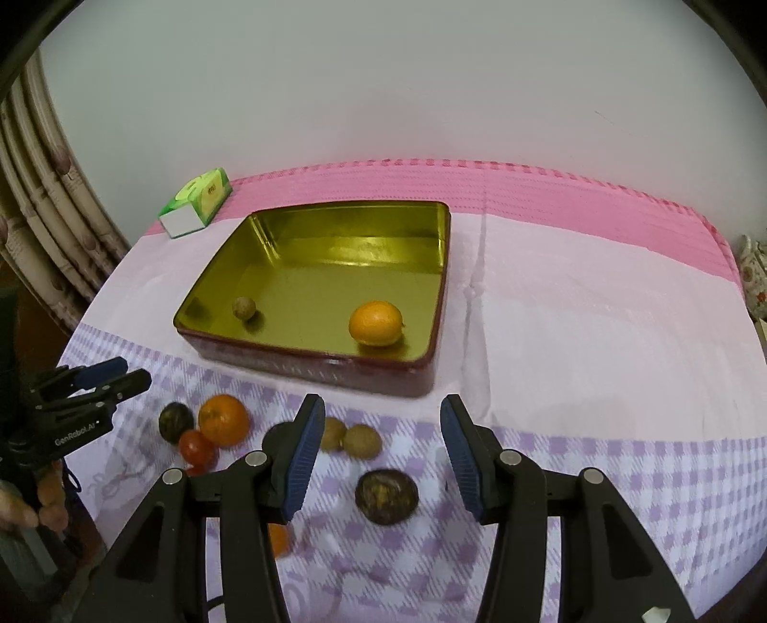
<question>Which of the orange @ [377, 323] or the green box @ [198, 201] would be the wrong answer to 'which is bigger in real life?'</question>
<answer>The orange.</answer>
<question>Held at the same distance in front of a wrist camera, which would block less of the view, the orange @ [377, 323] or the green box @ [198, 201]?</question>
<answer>The orange.</answer>
